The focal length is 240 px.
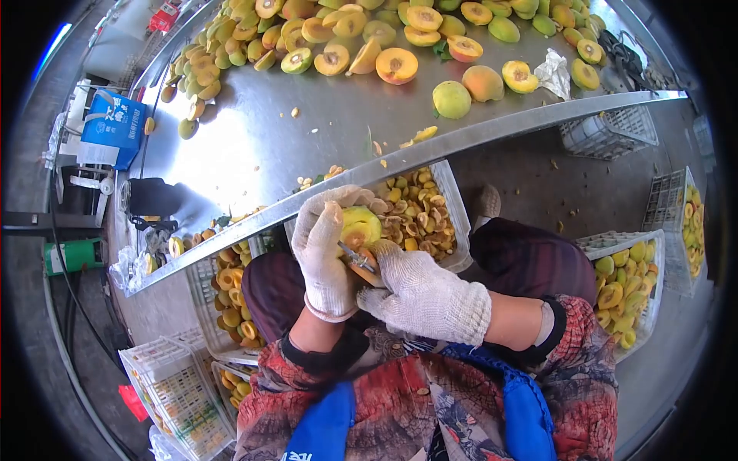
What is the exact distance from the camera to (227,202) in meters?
0.396

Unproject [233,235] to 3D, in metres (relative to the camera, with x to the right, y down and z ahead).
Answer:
(-0.202, 0.011, 0.327)

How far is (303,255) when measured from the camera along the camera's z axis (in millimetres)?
200

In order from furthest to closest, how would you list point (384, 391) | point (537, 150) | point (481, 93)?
1. point (537, 150)
2. point (481, 93)
3. point (384, 391)

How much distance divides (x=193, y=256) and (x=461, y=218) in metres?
0.503

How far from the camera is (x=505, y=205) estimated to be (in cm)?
62.2

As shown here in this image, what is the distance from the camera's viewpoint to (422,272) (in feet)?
0.619

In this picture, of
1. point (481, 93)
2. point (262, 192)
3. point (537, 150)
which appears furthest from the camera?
point (537, 150)

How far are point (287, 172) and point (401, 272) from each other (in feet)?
0.851

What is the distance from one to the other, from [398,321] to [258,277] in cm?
30.4

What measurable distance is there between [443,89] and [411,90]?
2.36 inches

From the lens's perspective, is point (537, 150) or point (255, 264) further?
point (537, 150)

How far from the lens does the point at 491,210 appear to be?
59.0 cm

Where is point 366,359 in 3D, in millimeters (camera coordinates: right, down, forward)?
(4, 201, 322)

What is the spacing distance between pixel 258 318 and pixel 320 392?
0.660 feet

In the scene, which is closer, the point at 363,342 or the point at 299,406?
the point at 299,406

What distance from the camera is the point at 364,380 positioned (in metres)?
0.223

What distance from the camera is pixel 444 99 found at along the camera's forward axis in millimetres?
276

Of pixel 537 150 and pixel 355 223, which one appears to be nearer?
pixel 355 223

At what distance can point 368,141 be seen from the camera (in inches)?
12.81

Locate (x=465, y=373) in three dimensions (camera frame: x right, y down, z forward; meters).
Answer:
(0.115, 0.163, 0.211)

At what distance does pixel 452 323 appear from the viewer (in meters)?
0.168

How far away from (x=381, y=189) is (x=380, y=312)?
39.2cm
